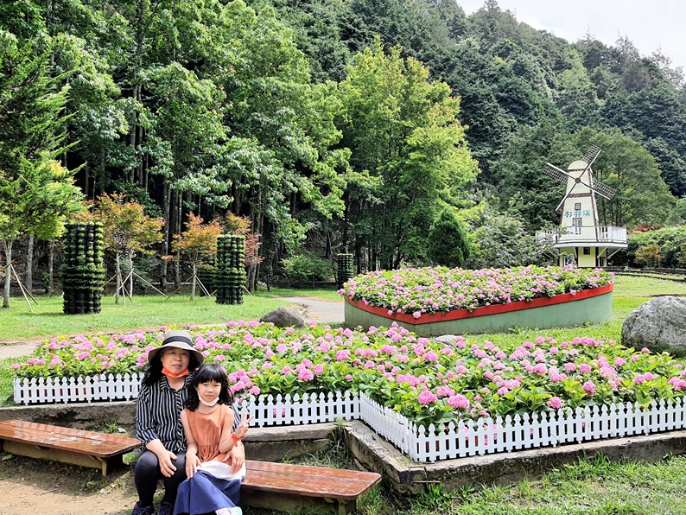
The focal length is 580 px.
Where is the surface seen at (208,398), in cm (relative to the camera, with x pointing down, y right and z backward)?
(98, -93, -404)

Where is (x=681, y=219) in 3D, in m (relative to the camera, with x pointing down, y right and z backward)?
(-3.75, 32.92, -54.48)

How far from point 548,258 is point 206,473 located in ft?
107

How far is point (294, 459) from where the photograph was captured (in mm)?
5093

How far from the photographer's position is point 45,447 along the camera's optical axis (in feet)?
17.1

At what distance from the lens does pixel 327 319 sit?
17.7 m

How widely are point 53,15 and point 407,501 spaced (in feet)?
88.0

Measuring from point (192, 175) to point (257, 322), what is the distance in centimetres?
1806

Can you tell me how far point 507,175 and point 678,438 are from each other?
45.3 m

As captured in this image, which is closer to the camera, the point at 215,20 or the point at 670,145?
the point at 215,20

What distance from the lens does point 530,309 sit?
12.4 m

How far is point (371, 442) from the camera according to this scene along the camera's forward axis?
4.65 meters

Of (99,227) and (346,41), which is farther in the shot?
(346,41)

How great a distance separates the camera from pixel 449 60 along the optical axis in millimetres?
56080

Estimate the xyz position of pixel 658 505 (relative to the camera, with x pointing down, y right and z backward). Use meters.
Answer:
(1.64, 2.10, -3.71)

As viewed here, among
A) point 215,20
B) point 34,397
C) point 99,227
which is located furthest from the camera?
point 215,20

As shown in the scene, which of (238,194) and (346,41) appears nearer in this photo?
(238,194)

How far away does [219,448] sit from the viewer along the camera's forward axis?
13.4 feet

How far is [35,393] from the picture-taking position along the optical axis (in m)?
6.30

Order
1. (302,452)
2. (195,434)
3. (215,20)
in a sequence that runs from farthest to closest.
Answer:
(215,20), (302,452), (195,434)

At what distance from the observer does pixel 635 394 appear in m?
4.89

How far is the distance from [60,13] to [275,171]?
37.7ft

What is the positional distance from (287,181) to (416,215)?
881cm
